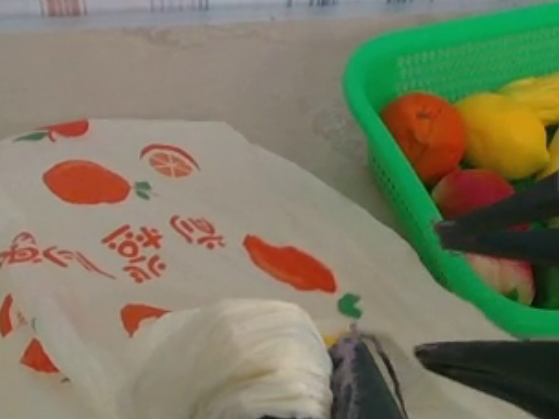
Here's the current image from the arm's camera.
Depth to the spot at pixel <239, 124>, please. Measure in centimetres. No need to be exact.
~61 centimetres

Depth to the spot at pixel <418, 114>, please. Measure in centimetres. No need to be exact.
~54 centimetres

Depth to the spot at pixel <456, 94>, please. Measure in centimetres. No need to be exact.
~60 centimetres

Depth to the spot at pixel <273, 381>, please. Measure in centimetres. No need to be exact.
~8 centimetres

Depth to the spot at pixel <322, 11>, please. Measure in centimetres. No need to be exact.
~73 centimetres

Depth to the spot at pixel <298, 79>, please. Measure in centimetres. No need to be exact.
~65 centimetres

